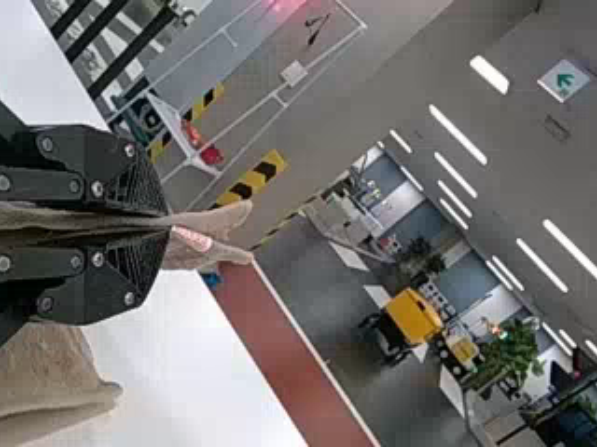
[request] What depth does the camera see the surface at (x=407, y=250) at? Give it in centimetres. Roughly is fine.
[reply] 1201 centimetres
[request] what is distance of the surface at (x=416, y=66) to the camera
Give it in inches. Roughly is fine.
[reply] 94 inches
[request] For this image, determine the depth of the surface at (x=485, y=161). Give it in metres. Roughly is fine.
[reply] 6.05 metres
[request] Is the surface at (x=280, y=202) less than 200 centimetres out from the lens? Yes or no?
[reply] no
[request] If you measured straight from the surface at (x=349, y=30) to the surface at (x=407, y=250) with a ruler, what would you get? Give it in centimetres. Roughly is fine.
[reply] 1036 centimetres
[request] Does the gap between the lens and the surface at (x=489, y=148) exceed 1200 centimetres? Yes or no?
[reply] no
